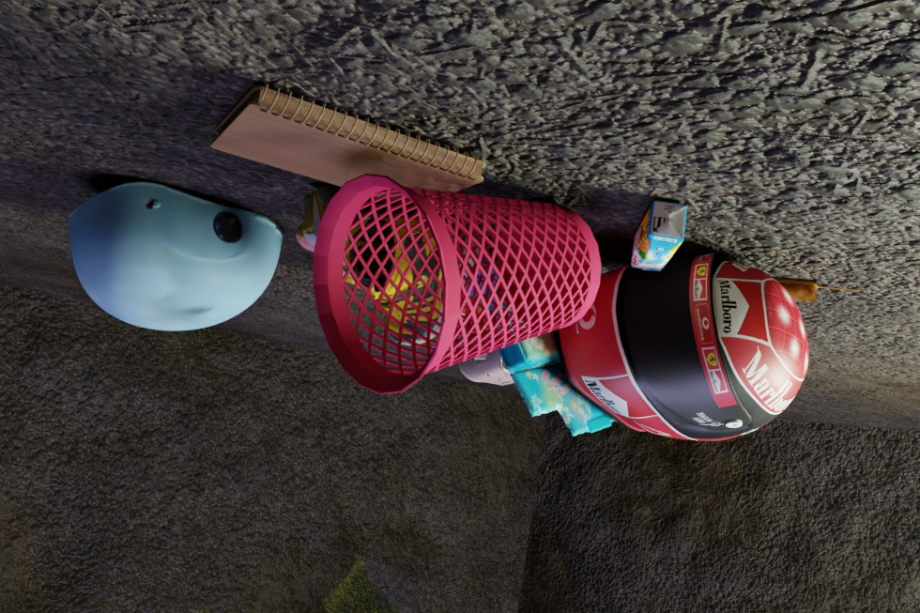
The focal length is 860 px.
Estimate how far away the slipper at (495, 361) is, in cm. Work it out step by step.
Edges: (462, 377), (555, 344)
Physical span parallel to the image plane ≈ 13.9 cm
Span in the image = sqrt((555 - 462)^2 + (377 - 344)^2) = 99 px
Depth = focal length * physical span / span in the image = 860 * 13.9 / 99 = 120.7 cm
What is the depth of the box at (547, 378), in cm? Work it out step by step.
Edges: (487, 355), (608, 427)
Physical span parallel to the image plane ≈ 16.2 cm
Span in the image = sqrt((608 - 487)^2 + (427 - 355)^2) = 141 px
Depth = focal length * physical span / span in the image = 860 * 16.2 / 141 = 98.8 cm
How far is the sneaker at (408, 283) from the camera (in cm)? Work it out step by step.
Edges: (400, 193), (400, 348)
Physical span parallel to the image plane ≈ 17.2 cm
Span in the image = 348 - 193 = 155 px
Depth = focal length * physical span / span in the image = 860 * 17.2 / 155 = 95.4 cm
